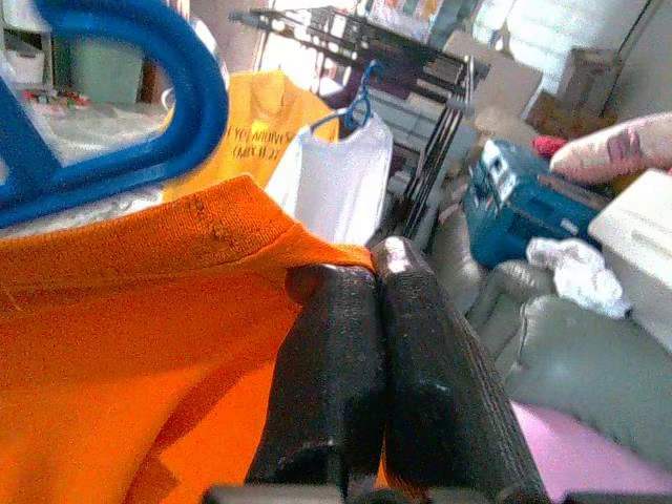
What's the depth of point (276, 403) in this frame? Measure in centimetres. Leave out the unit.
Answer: 6.0
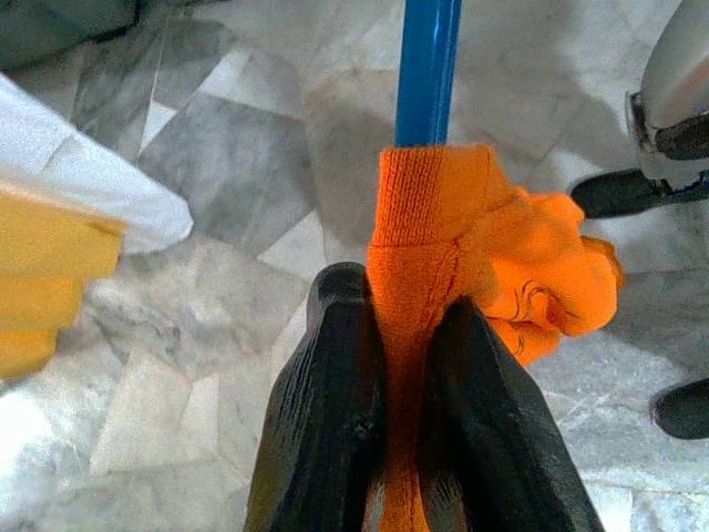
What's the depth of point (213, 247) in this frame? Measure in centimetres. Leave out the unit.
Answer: 96.6
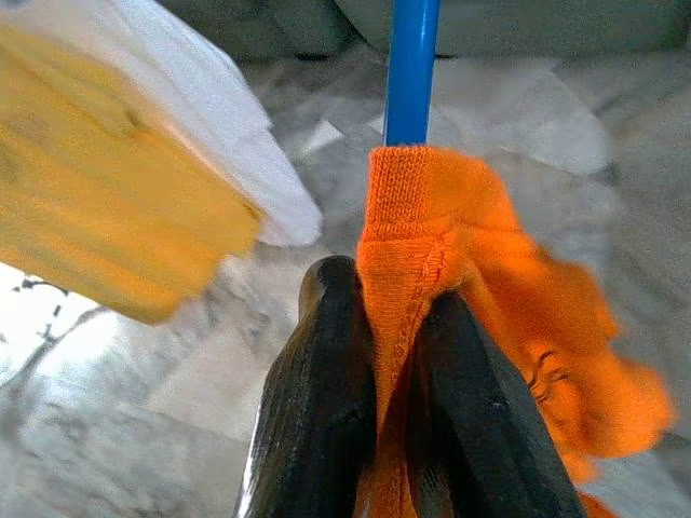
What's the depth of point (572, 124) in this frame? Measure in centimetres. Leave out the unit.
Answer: 89.2
